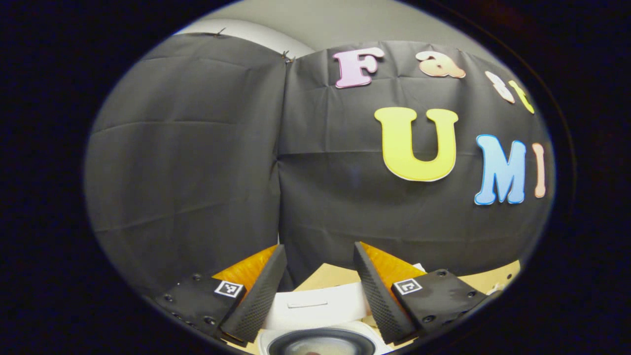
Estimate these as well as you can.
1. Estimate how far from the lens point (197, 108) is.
44.0 cm.
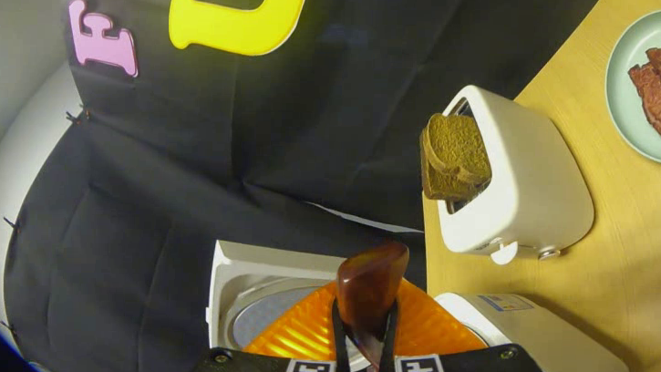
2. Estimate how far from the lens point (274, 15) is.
40.8 cm.
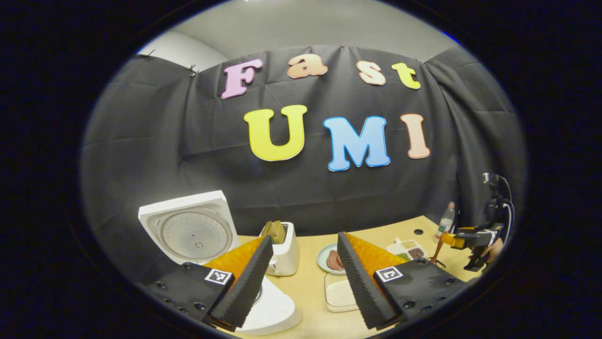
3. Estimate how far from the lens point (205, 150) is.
77.0 cm.
